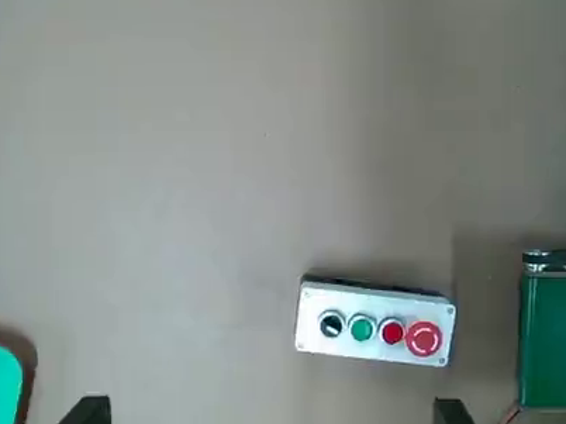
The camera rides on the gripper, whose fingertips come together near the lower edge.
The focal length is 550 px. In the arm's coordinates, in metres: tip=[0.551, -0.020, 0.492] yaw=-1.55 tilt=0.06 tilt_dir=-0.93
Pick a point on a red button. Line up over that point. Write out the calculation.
Red button: pixel (423, 338)
Where the gripper would land: (286, 233)
Offset right in the image ≈ 0.144 m
Offset up in the image ≈ -0.104 m
Image right, in the arm's axes = (cos(yaw), sin(yaw)) = (cos(-1.55), sin(-1.55)) = (0.021, -1.000)
Image up, in the arm's axes = (-sin(yaw), cos(yaw)) = (1.000, 0.021)
Move = offset right × image right + offset up × image up = 0.144 × (0.021, -1.000) + (-0.104) × (1.000, 0.021) = (-0.101, -0.146) m
Target = tip + move = (0.551, -0.020) + (-0.101, -0.146) = (0.450, -0.166) m
Length of the move = √((-0.101)² + (-0.146)²) = 0.178 m
Already lined up (within 0.02 m)? 0.178 ≥ 0.02, so no
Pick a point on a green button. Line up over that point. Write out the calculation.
Green button: pixel (363, 327)
Where the gripper would land: (286, 233)
Offset right in the image ≈ 0.083 m
Offset up in the image ≈ -0.094 m
Image right, in the arm's axes = (cos(yaw), sin(yaw)) = (cos(-1.55), sin(-1.55)) = (0.021, -1.000)
Image up, in the arm's axes = (-sin(yaw), cos(yaw)) = (1.000, 0.021)
Move = offset right × image right + offset up × image up = 0.083 × (0.021, -1.000) + (-0.094) × (1.000, 0.021) = (-0.092, -0.085) m
Target = tip + move = (0.551, -0.020) + (-0.092, -0.085) = (0.459, -0.105) m
Length of the move = √((-0.092)² + (-0.085)²) = 0.125 m
Already lined up (within 0.02 m)? 0.125 ≥ 0.02, so no
